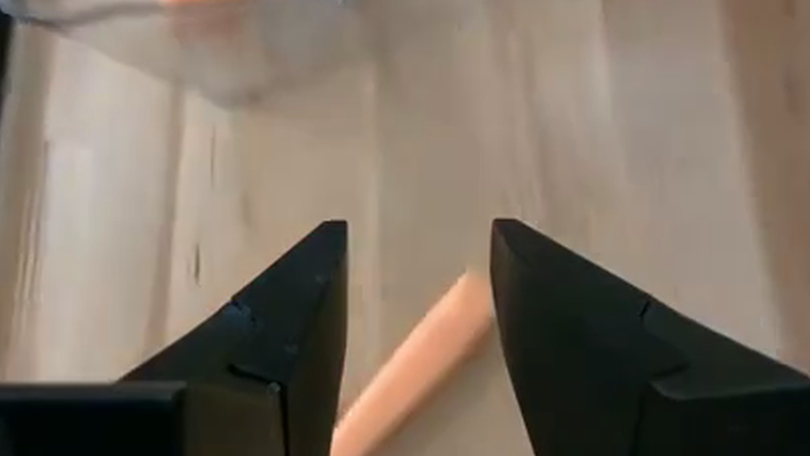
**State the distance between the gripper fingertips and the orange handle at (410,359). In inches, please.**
5.4 in.

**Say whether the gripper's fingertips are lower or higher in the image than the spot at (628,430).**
Higher.

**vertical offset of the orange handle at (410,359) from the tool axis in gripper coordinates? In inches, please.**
Down by 3.9 in.

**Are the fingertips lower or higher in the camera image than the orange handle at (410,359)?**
Higher.

